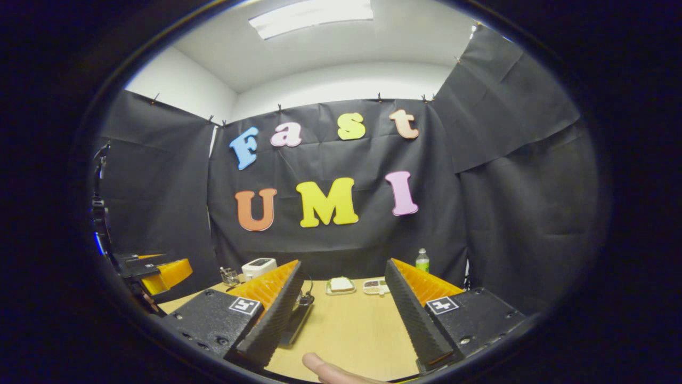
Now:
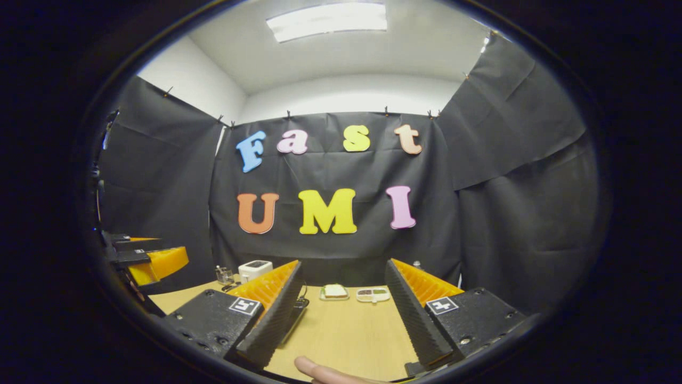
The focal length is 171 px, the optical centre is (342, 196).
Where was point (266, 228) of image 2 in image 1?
[267, 224]
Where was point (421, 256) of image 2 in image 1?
[426, 243]
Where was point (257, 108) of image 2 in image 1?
[248, 105]
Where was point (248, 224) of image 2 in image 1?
[248, 222]
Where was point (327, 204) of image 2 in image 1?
[326, 194]
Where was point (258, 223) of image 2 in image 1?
[258, 220]
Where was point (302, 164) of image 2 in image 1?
[297, 156]
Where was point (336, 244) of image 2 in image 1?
[339, 235]
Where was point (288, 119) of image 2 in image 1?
[280, 112]
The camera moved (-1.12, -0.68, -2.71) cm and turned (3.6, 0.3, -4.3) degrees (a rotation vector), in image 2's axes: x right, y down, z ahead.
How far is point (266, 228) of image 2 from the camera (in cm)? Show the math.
Same point in image 1: (267, 224)
Lens distortion: too large to triangulate
Estimated depth ≈ 102.9 cm
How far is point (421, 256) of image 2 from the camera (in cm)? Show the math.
Same point in image 1: (426, 243)
Lens distortion: too large to triangulate
Estimated depth ≈ 95.6 cm
